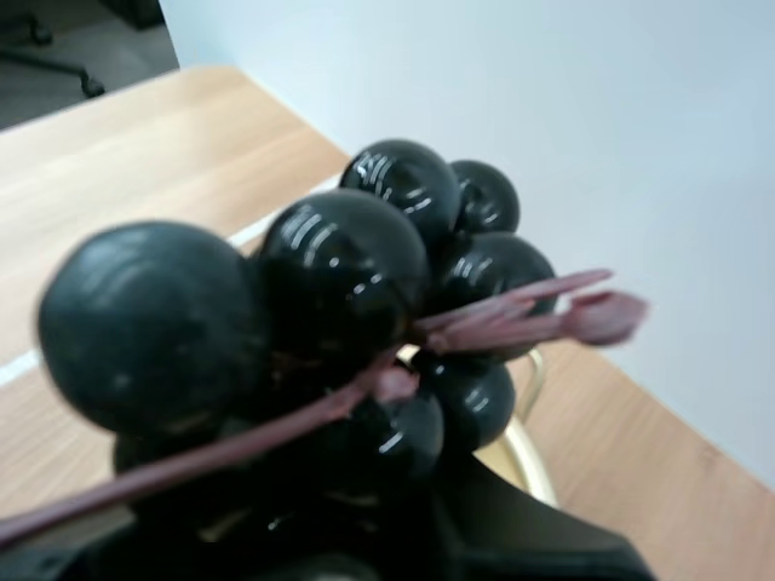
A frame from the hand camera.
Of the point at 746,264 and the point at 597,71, the point at 746,264 is lower.
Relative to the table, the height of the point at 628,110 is 16.9 cm.
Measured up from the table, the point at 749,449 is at 2.5 cm.
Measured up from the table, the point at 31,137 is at 0.0 cm.
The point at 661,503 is 0.0 cm above the table.
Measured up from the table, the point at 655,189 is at 14.1 cm.
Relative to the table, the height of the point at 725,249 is 13.3 cm.
